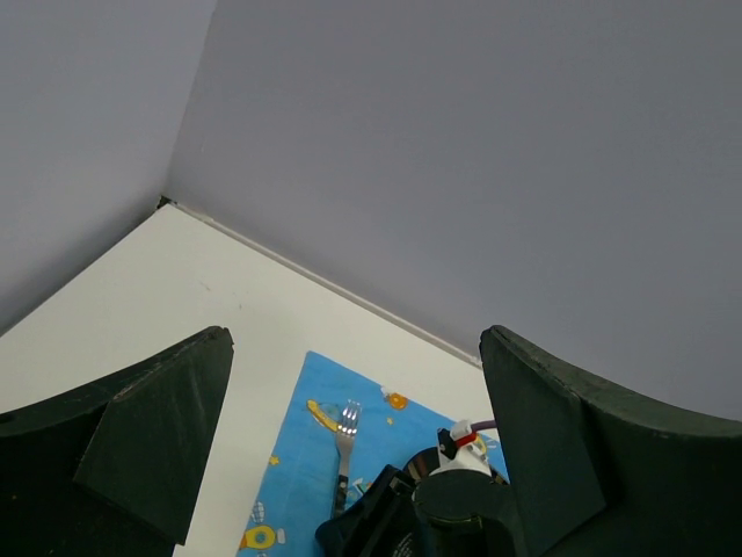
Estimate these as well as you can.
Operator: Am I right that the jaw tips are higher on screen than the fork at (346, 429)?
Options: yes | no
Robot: yes
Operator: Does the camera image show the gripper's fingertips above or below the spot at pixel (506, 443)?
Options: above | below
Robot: above
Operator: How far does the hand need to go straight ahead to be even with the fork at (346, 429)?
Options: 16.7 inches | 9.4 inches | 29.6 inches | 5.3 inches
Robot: 5.3 inches
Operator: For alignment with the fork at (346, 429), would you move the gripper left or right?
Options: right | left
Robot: left
